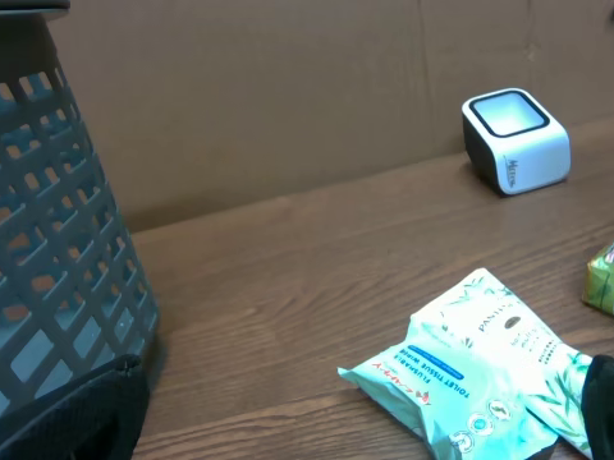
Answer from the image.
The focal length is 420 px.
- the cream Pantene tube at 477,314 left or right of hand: right
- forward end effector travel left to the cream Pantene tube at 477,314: 0.166 m
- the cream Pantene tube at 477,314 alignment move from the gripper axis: right by 0.085 m; down by 0.110 m
